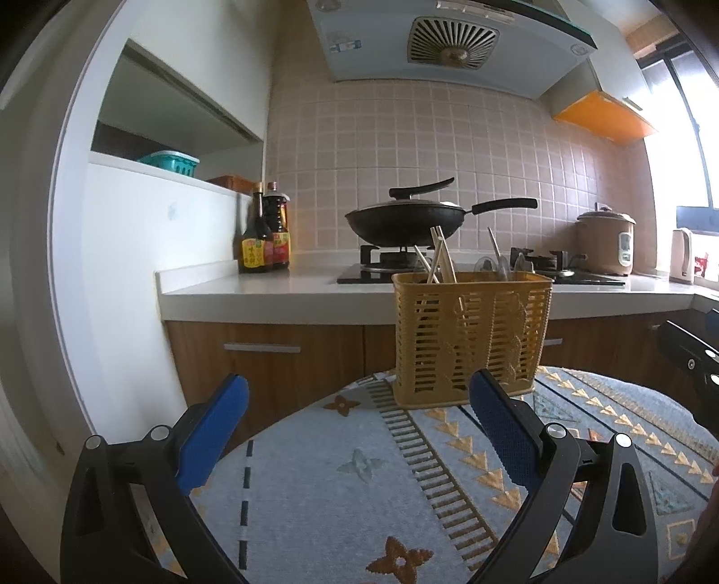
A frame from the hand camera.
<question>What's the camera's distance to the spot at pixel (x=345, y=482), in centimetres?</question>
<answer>around 19 cm</answer>
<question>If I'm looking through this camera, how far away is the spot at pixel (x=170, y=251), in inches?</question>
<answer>around 18 in</answer>
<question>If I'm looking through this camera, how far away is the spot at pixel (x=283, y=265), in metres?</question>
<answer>around 0.86 m</answer>
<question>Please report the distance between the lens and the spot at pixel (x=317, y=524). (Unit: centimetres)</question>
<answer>around 15 cm</answer>
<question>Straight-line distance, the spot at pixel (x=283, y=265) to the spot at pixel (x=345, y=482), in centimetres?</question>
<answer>around 75 cm</answer>
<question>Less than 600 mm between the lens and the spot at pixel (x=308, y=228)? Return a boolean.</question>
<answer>false</answer>
